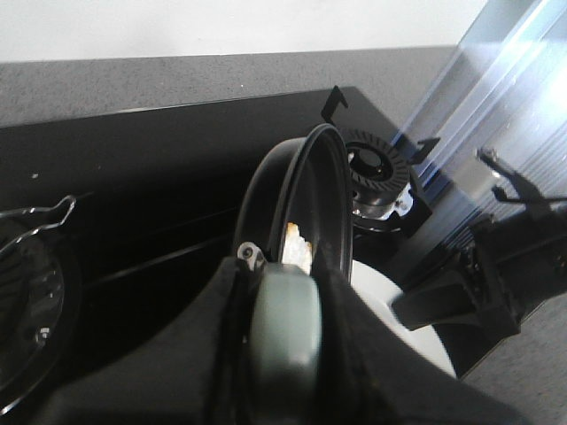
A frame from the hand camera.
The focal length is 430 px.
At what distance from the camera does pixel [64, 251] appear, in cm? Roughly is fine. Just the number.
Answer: 34
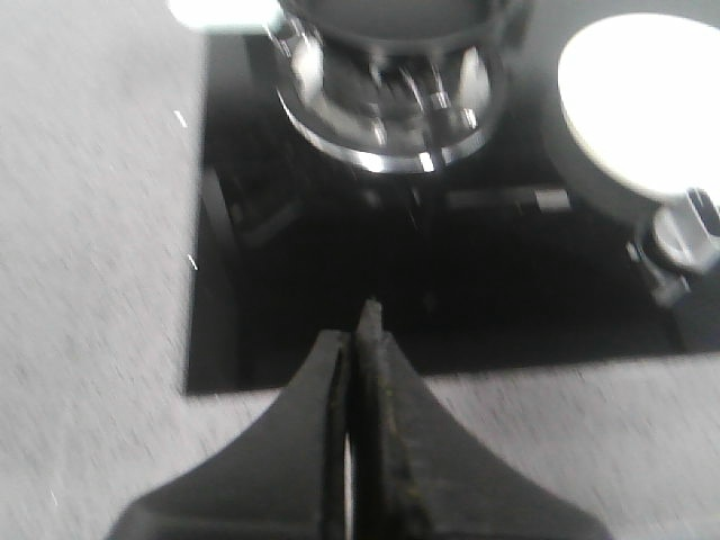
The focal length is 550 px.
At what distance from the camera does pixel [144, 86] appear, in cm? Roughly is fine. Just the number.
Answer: 45
